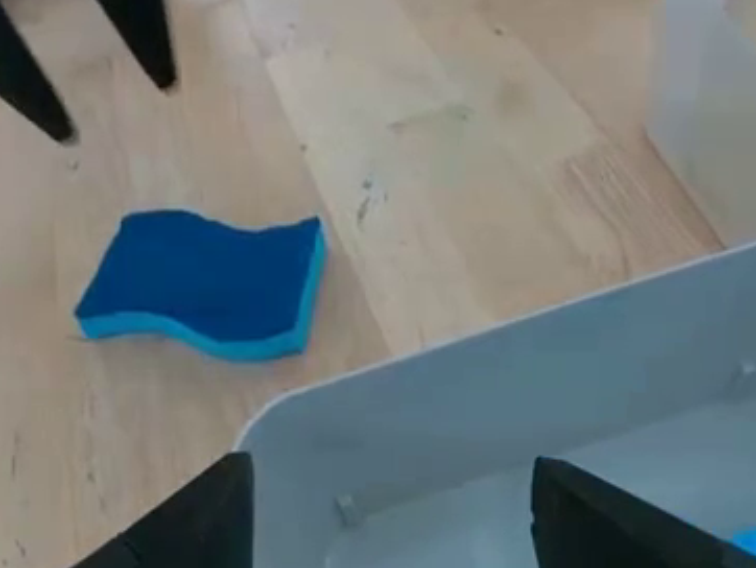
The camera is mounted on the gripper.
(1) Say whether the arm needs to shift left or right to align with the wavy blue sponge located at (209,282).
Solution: left
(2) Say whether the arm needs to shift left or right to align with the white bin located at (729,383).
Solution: right
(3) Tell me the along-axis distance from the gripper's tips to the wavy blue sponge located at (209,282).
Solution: 20.1 cm
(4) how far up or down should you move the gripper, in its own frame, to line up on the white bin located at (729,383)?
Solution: down 2.9 cm
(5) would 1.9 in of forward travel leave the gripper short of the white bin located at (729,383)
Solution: yes
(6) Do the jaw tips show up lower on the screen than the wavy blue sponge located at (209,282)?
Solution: yes
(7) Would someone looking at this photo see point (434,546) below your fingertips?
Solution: yes
